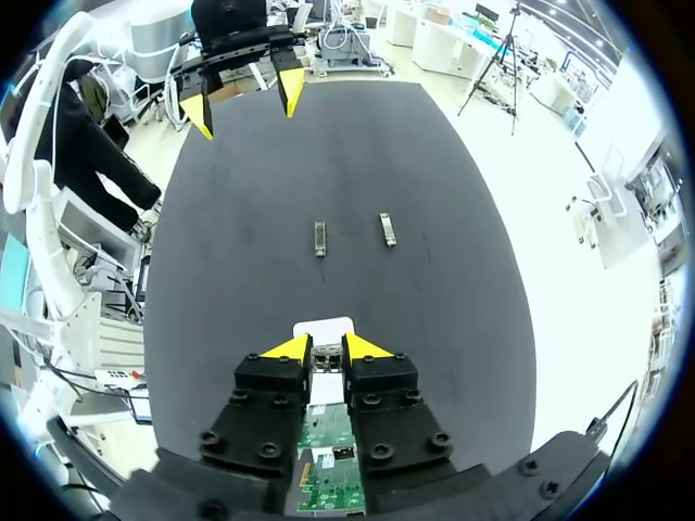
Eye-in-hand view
Input: Say the depth of the module at (327, 354). (in mm)
Output: 131 mm
Input: Estimate the real-world distance between the spot at (413, 169) and the module at (327, 354). (in mm)
Output: 371 mm
Input: What is the true 3D distance from the spot at (474, 227) to the spot at (520, 239), in mm?
Output: 1291 mm
Input: How far away from the viewer does the spot at (155, 174) sit, in mm?
Output: 1465 mm
Input: Find the distance between the spot at (474, 227) and the camera. (in mm)
Output: 343 mm
Input: How far into the scene is the spot at (166, 149), counting from the camera, in mm?
Output: 1577 mm
